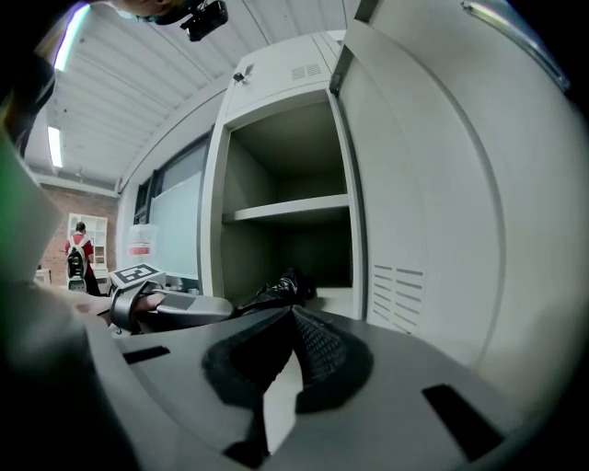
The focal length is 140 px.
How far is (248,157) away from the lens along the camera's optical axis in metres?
0.381

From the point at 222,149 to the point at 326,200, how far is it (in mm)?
249

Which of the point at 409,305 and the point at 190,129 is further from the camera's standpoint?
the point at 190,129

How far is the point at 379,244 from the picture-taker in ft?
0.453

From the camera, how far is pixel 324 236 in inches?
21.71

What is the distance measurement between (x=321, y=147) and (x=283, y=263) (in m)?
0.462

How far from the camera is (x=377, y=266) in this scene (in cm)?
14.1

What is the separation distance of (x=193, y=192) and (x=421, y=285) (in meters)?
1.898

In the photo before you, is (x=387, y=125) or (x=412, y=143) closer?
(x=412, y=143)

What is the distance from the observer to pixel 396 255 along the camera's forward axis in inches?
4.35

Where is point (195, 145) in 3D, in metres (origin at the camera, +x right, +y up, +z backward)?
(-1.404, 1.265, -1.516)

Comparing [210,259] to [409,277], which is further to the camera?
[210,259]

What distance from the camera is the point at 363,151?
0.500 ft

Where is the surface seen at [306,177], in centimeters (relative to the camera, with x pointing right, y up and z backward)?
(4.8, 25.1, -57.4)

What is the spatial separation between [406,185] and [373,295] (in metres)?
0.126

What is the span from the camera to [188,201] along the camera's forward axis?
4.605 ft

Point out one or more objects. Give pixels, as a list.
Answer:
- umbrella [282, 289]

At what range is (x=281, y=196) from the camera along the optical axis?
1.974 ft
